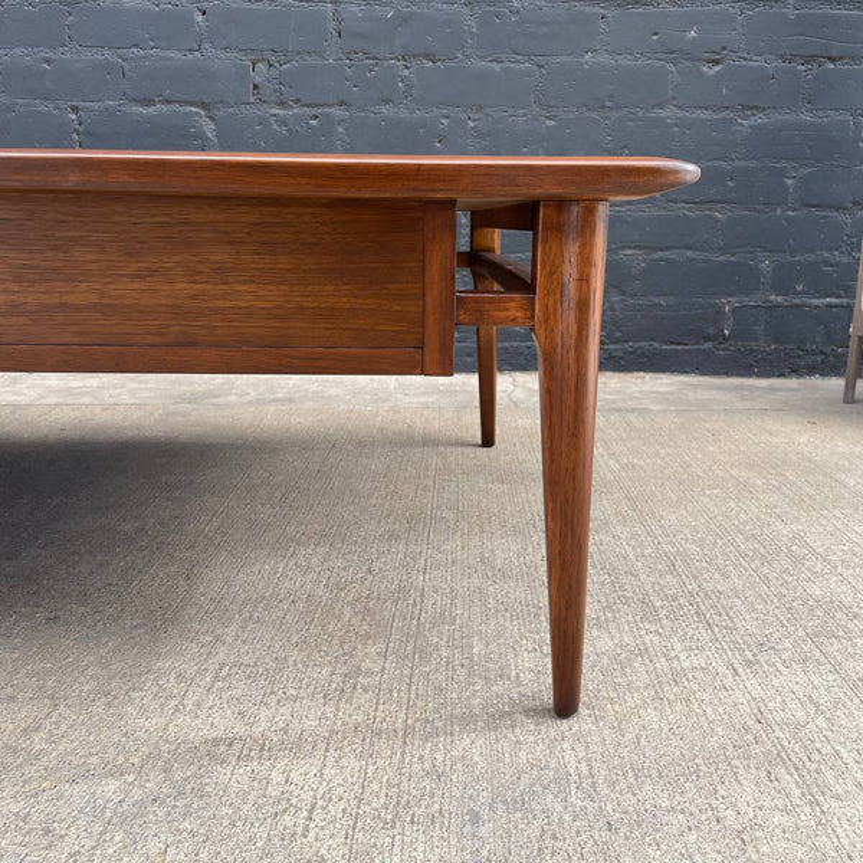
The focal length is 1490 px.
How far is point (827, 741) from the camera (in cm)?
102.2
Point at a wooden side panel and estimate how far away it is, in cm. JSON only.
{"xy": [440, 289], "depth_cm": 103.4}
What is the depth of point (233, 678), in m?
1.100
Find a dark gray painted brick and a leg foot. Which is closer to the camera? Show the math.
Dark gray painted brick: at (673, 30), depth: about 233.9 cm
Leg foot: at (568, 417), depth: about 104.9 cm
Compare the depths: 104.9 < 233.9
Closer: leg foot
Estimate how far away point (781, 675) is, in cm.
111.4
